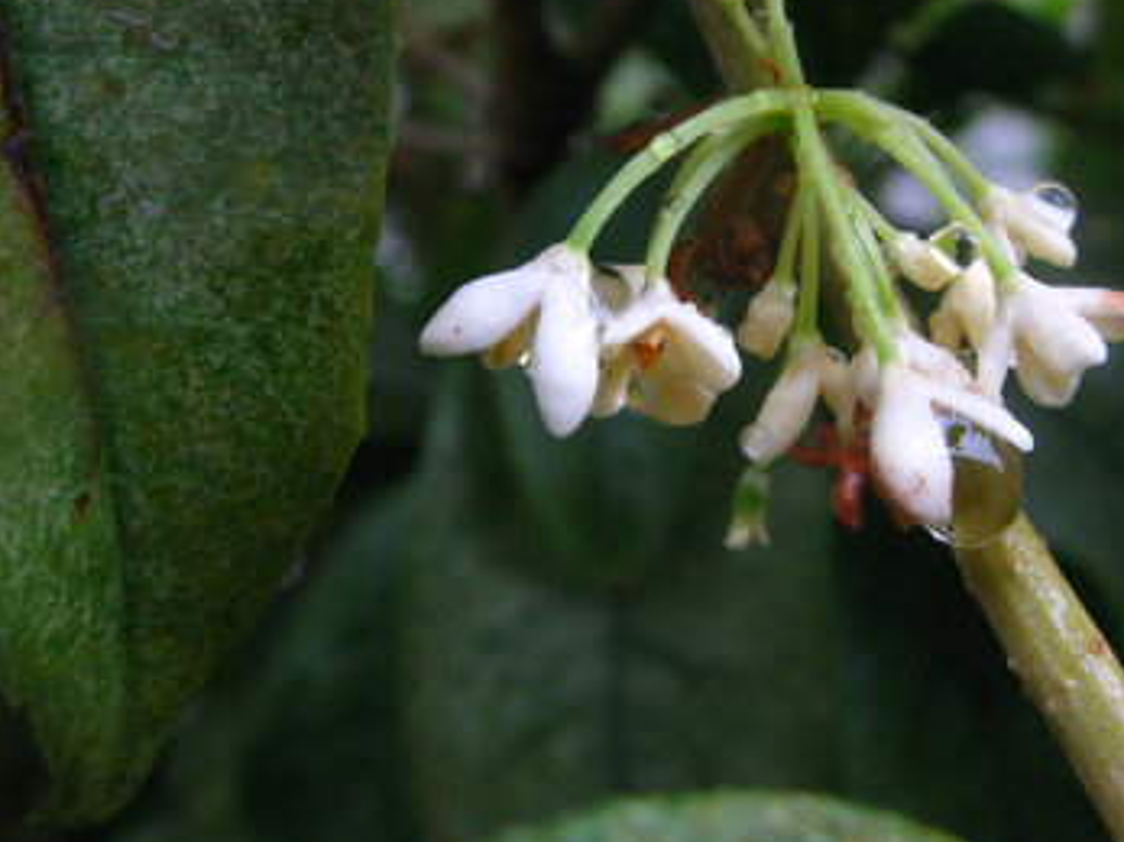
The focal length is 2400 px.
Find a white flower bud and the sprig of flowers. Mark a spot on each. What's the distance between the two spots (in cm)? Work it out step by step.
White flower bud: pixel (1060, 335), depth: about 8.5 cm
Sprig of flowers: pixel (830, 221), depth: about 8.3 cm
Gap in the image plane: about 0.9 cm
Depth gap = 8.5 - 8.3 = 0.2 cm
Straight-line distance = sqrt(gap in the image plane^2 + depth gap^2) = sqrt(0.9^2 + 0.2^2) = 0.9 cm
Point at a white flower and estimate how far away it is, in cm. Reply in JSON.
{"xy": [532, 331], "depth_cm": 8.7}
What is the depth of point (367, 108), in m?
0.082
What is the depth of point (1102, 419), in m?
0.153
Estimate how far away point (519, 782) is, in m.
0.132
